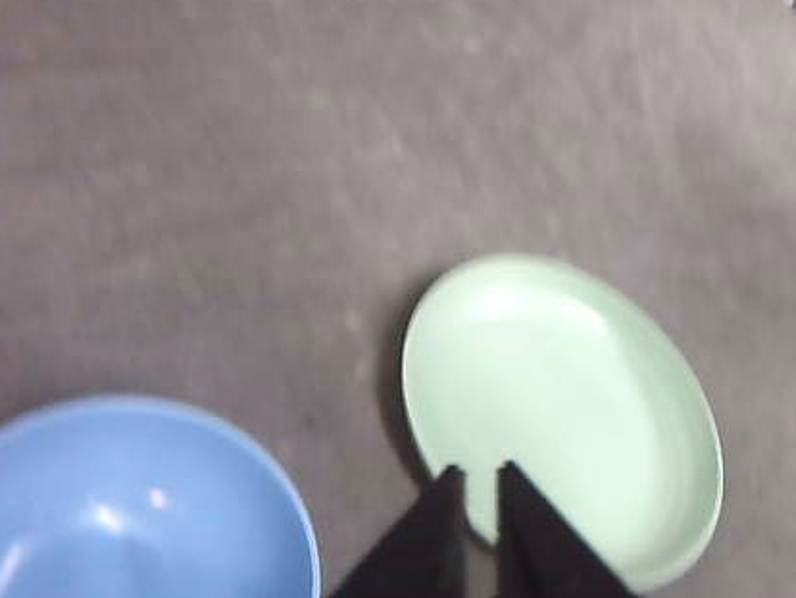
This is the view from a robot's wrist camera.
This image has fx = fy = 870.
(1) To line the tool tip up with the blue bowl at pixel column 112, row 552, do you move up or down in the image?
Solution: Down
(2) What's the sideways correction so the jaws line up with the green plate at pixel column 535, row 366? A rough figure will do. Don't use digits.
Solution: Three centimetres right
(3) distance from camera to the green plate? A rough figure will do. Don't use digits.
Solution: Fifty-one centimetres
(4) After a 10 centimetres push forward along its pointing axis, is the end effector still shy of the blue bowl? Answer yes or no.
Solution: Yes
